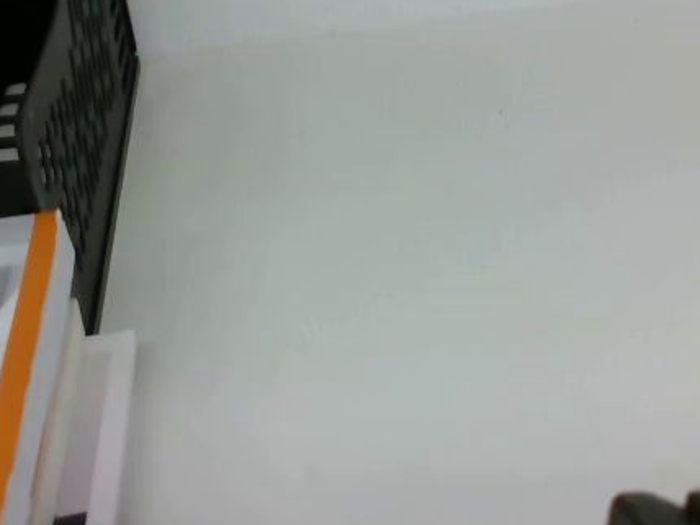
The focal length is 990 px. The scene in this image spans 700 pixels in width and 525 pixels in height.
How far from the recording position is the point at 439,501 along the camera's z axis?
31.1 centimetres

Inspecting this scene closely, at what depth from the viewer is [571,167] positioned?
45.7cm

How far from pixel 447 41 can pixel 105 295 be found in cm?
26.2

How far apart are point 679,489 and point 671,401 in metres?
0.038

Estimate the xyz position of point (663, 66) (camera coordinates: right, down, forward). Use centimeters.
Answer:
(15.8, -9.9, 52.5)

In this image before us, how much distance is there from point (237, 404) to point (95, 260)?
96 millimetres

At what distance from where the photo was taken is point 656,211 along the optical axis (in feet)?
1.405

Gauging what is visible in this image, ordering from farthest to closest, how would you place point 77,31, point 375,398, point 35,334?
point 77,31, point 375,398, point 35,334

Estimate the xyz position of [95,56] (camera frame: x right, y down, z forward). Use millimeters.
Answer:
(-114, -92, 443)

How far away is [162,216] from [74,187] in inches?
2.89

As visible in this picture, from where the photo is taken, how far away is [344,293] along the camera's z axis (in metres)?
0.395

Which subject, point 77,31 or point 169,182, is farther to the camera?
point 169,182

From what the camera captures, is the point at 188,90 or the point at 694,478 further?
the point at 188,90

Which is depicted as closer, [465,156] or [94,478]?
[94,478]

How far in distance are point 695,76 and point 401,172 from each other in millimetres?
165

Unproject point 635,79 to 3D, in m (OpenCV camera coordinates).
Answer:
(0.142, -0.092, 0.516)

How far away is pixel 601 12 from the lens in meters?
0.579

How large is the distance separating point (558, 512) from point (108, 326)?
18.5cm

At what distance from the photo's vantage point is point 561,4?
1.930ft

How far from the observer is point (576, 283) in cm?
39.3

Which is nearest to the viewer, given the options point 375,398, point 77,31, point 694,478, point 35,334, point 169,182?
point 35,334

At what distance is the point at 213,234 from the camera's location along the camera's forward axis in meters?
0.432

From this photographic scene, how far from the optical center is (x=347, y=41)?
1.876 feet
